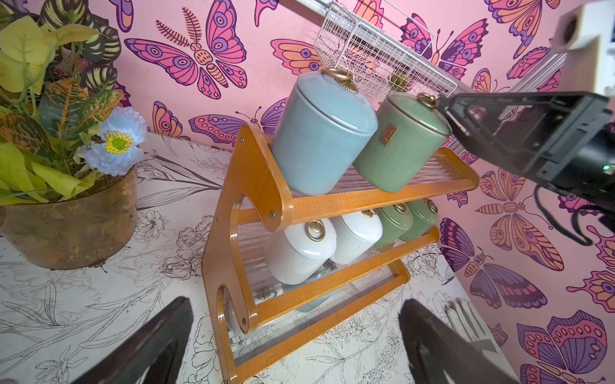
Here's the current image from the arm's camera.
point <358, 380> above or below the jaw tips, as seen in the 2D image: below
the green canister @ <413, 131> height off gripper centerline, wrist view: up by 0.039 metres
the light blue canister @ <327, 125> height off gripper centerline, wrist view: up by 0.056 metres
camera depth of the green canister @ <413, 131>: 0.213 metres
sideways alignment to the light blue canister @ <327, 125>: right by 0.022 metres
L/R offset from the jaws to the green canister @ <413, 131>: right by 0.115 metres
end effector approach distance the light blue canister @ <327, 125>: 0.094 metres
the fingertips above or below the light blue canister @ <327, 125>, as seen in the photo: below
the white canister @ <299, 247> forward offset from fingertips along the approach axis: 0.122 metres
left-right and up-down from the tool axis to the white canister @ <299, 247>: right by 0.003 metres; down by 0.073 metres
